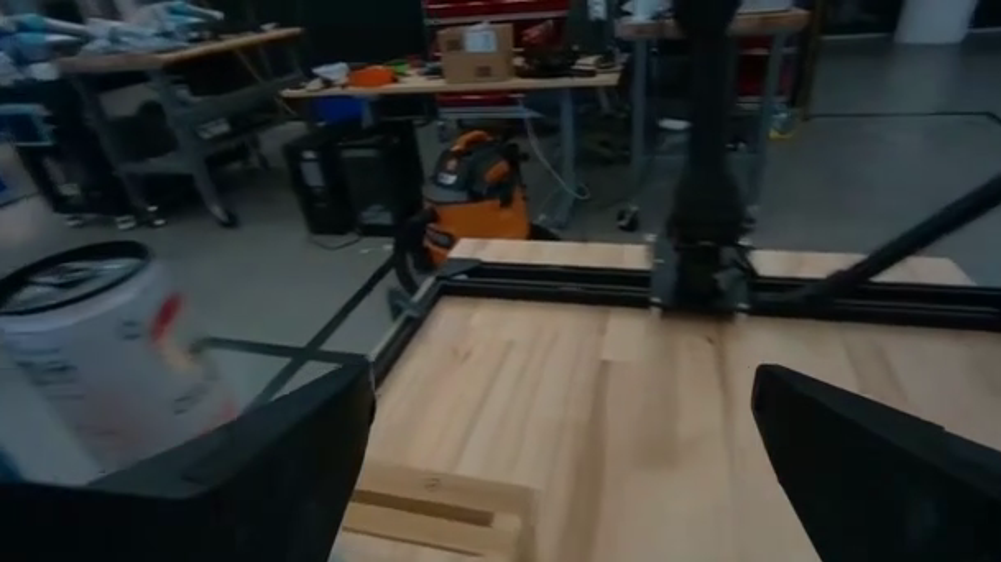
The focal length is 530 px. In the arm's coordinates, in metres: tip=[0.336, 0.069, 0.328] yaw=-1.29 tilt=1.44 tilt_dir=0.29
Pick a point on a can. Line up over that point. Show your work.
Can: pixel (96, 331)
Going straight down, the gripper lands: below the picture
Error right in the picture ≈ -0.164 m
Error up in the picture ≈ 0.069 m
Picture right, in the arm's axes = (cos(yaw), sin(yaw)) = (cos(-1.29), sin(-1.29)) = (0.277, -0.961)
Picture up, in the arm's axes = (-sin(yaw), cos(yaw)) = (0.961, 0.277)
Move = error right * picture right + error up * picture up = -0.164 * (0.277, -0.961) + 0.069 * (0.961, 0.277) = (0.021, 0.177) m
New position = tip + move = (0.336, 0.069) + (0.021, 0.177) = (0.357, 0.246) m
Distance to move = sqrt(0.021^2 + 0.177^2) = 0.178 m
Lined up already (within 0.02 m)? 0.178 >= 0.02, so no
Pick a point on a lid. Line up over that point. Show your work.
Lid: pixel (71, 276)
Going straight down, the gripper lands: below the picture
Error right in the picture ≈ -0.187 m
Error up in the picture ≈ 0.092 m
Picture right, in the arm's axes = (cos(yaw), sin(yaw)) = (cos(-1.29), sin(-1.29)) = (0.277, -0.961)
Picture up, in the arm's axes = (-sin(yaw), cos(yaw)) = (0.961, 0.277)
Move = error right * picture right + error up * picture up = -0.187 * (0.277, -0.961) + 0.092 * (0.961, 0.277) = (0.037, 0.205) m
New position = tip + move = (0.336, 0.069) + (0.037, 0.205) = (0.373, 0.274) m
Distance to move = sqrt(0.037^2 + 0.205^2) = 0.208 m
Lined up already (within 0.02 m)? 0.208 >= 0.02, so no
